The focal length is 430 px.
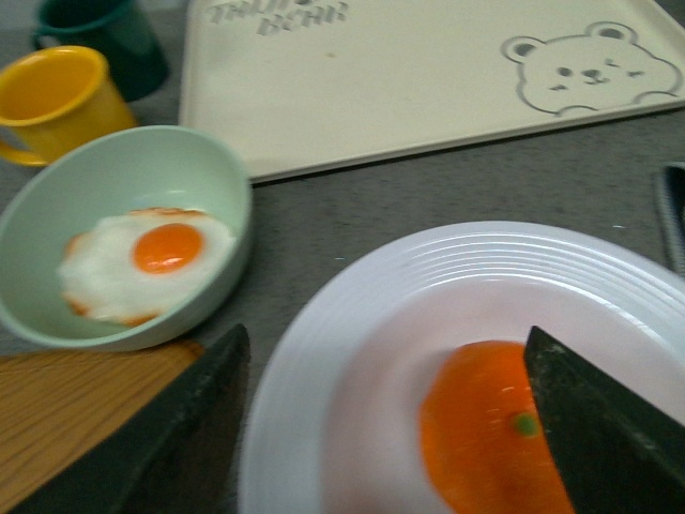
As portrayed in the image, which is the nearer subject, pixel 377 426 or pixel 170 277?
pixel 377 426

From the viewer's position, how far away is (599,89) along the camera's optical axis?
1.043 feet

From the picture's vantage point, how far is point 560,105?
31.2cm

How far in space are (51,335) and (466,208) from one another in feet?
0.78

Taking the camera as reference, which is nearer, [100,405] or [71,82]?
[100,405]

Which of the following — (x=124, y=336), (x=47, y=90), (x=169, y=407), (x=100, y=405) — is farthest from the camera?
(x=47, y=90)

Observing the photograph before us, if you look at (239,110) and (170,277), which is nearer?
(170,277)

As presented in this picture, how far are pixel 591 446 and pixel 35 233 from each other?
0.28 metres

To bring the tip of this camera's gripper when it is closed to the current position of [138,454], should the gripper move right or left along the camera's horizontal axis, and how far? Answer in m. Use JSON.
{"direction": "left", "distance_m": 0.040}

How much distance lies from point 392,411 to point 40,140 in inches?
10.65

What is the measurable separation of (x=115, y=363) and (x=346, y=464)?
0.13 meters

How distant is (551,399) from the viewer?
89 mm

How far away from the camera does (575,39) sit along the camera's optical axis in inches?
13.85

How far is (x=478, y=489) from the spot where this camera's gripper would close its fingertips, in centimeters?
8.0

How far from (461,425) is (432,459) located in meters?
0.03

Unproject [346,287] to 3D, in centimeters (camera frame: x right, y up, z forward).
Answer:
(0.2, -1.2, 21.3)

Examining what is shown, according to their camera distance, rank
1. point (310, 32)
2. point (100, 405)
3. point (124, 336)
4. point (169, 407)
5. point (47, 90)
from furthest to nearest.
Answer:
point (310, 32) → point (47, 90) → point (100, 405) → point (124, 336) → point (169, 407)

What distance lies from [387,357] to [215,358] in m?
0.14

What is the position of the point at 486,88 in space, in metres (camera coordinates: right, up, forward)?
(0.112, 0.135, 0.329)

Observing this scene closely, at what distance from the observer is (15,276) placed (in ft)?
0.72

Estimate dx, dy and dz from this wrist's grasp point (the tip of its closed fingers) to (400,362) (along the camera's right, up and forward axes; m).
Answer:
(0.019, -0.031, 0.110)

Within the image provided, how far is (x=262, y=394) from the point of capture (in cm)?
18.7

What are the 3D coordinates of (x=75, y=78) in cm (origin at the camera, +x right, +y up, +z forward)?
(-18.7, 13.0, 29.7)

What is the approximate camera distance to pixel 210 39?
39.8 centimetres

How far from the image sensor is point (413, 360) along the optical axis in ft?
0.70

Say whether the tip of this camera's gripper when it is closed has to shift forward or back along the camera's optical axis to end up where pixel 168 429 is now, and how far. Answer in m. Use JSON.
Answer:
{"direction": "back", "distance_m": 0.036}

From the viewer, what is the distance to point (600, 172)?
0.28 m
